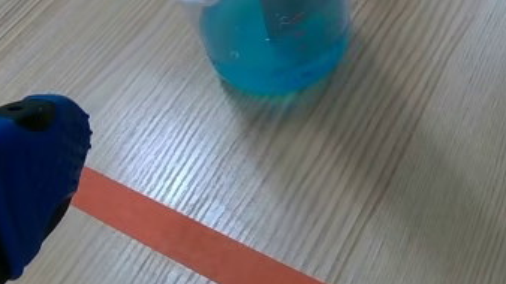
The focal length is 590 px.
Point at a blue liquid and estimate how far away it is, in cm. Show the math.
Pixel: (256, 62)
Edge pixels: (205, 46), (348, 34)
Span in pixels = sqrt((348 - 205)^2 + (46 - 34)^2) = 144 px
Actual span ≈ 7.1 cm
Distance = focal length * actual span / span in pixels = 590 * 7.1 / 144 = 29.1 cm
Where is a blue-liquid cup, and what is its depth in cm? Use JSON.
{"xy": [276, 32], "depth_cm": 25.7}
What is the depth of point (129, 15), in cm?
35.6
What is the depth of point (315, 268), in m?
0.242
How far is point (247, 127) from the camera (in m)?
0.291
